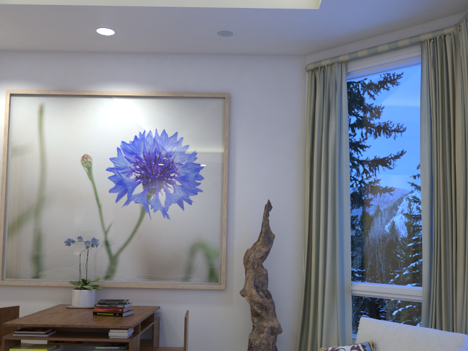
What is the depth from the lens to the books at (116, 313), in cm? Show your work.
Edges: (92, 314), (133, 313)
Actual size across the view ≈ 26.6 cm
Size in the image = √((133 − 92)² + (314 − 313)²) = 41 px
Focal length ≈ 540 px
Distance = focal length × actual size / size in the image = 540 × 26.6 / 41 = 350.3 cm
